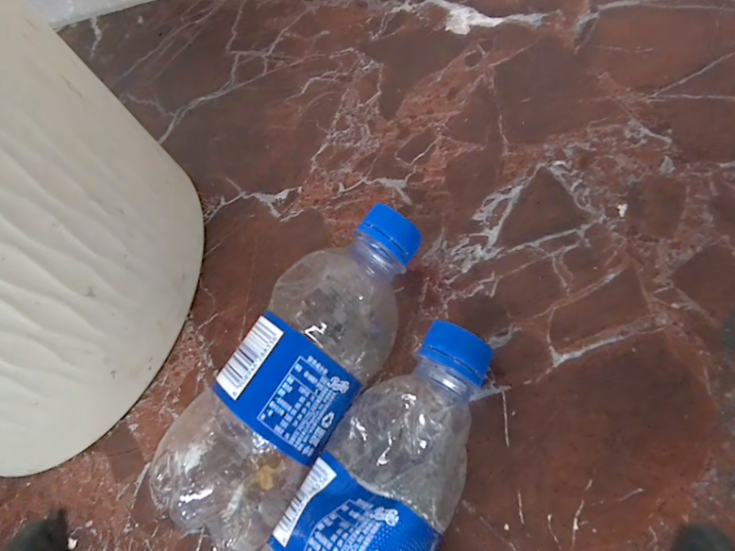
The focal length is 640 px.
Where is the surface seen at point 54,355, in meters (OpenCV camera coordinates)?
(-0.155, 0.035, 0.320)

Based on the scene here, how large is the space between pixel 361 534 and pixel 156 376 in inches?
7.29

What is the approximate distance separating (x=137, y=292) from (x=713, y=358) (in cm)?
28.0

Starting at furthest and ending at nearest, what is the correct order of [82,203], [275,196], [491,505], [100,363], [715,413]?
[275,196] > [100,363] > [82,203] > [491,505] > [715,413]

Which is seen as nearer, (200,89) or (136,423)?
(136,423)

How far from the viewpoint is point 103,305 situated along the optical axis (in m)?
0.33

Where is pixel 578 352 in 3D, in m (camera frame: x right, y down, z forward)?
(0.092, 0.030, 0.288)

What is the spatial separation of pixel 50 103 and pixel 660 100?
302mm

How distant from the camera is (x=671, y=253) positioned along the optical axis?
28.7 cm

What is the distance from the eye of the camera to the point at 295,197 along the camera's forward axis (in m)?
0.39

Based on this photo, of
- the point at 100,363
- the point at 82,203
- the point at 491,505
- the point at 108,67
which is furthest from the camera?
the point at 108,67

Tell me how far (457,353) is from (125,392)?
20.0cm

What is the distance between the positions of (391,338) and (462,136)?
0.402 feet

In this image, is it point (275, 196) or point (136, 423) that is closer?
point (136, 423)

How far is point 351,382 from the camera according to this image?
295mm

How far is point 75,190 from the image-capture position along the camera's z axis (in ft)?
1.00

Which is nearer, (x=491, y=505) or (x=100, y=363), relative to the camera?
(x=491, y=505)

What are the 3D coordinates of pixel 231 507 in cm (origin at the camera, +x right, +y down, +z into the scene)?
(-5.6, 8.7, 27.6)

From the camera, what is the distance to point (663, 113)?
31.3 centimetres

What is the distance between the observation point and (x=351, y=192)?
37.7 centimetres

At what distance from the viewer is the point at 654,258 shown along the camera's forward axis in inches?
11.39

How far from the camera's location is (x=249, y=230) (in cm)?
40.0

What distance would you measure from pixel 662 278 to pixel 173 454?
0.22 metres
